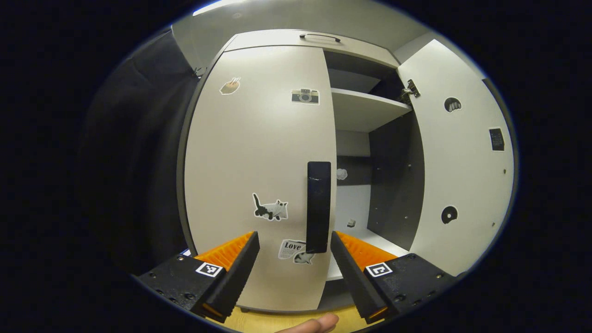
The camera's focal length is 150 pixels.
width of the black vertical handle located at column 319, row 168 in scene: 2.9 centimetres.
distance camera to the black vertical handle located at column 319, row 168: 17.9 centimetres.
